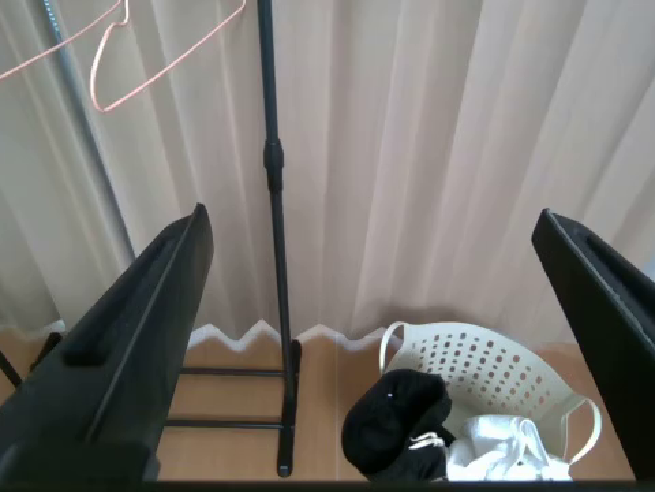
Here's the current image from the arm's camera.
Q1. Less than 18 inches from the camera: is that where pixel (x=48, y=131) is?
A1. No.

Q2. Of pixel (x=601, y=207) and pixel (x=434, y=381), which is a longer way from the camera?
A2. pixel (x=601, y=207)

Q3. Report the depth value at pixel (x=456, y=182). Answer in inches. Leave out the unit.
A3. 40.1

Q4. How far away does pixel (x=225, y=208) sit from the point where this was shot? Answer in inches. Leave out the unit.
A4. 43.9

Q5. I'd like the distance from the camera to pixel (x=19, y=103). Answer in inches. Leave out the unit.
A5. 36.6

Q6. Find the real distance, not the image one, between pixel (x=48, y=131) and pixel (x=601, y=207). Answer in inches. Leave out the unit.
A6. 51.1

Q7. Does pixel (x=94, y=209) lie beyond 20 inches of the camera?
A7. Yes.

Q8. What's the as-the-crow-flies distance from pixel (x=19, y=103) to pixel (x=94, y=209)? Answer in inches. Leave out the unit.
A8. 10.2

